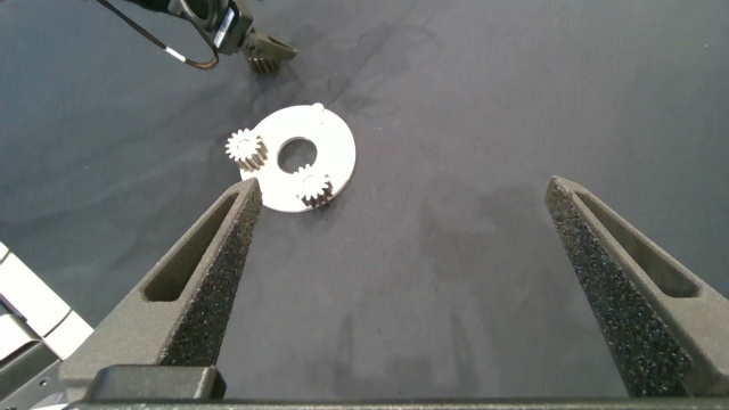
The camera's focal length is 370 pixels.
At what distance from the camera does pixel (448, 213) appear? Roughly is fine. approximately 40 centimeters
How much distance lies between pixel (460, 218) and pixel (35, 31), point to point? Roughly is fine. approximately 70 centimeters
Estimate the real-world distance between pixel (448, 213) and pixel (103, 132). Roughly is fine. approximately 46 centimeters
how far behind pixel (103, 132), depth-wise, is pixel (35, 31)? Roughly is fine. approximately 8 centimeters
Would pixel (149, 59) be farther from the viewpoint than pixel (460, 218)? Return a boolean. true
